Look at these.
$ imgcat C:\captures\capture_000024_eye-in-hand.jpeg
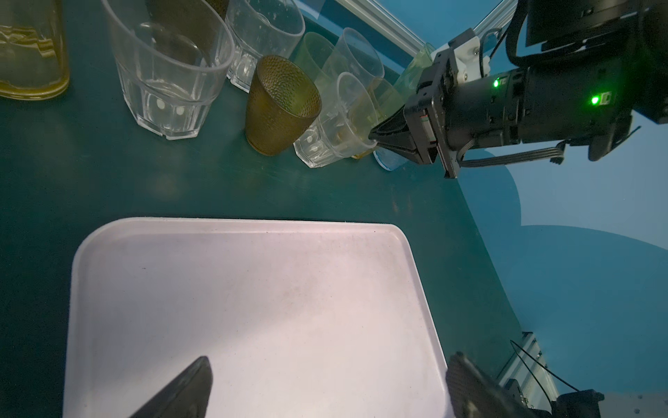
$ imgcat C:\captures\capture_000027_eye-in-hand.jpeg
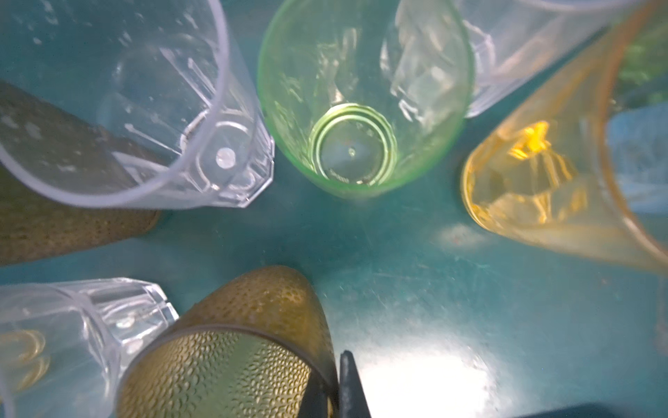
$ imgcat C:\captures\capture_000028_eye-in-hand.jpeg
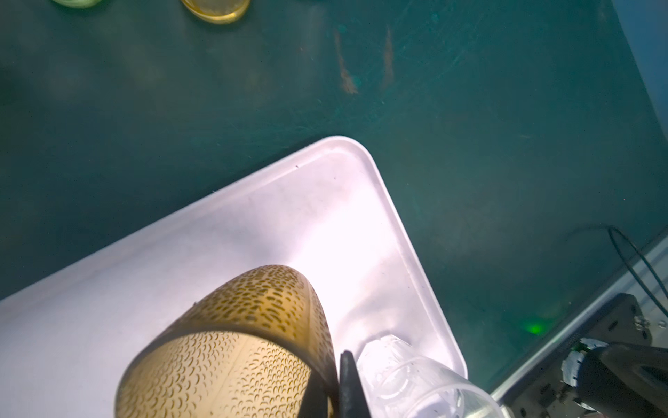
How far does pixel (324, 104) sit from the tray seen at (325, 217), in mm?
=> 97 millimeters.
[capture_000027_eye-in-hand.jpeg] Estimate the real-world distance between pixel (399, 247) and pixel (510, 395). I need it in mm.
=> 113 millimeters.
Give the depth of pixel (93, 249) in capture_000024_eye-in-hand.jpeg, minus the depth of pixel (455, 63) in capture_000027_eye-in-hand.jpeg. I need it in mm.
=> 89 millimeters.
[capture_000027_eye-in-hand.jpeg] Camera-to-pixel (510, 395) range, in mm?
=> 150 millimeters.
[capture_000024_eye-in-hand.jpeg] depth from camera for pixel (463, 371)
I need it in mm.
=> 81 millimeters.
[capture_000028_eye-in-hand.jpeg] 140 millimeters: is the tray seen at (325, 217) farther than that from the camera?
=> Yes.
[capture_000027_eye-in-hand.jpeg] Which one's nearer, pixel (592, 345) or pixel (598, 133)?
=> Pixel (598, 133).
